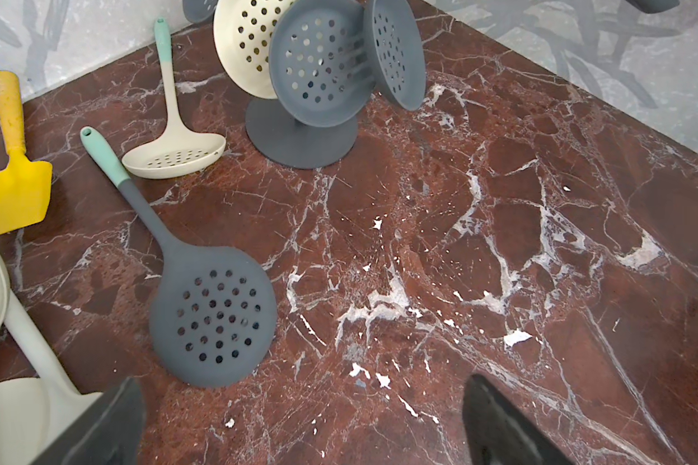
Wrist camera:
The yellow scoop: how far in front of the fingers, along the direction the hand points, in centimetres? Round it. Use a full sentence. Measured along the approach axis, the fingertips are short of the yellow scoop by 25cm.
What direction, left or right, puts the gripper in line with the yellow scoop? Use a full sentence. Measured against the claw, the yellow scoop lies left.
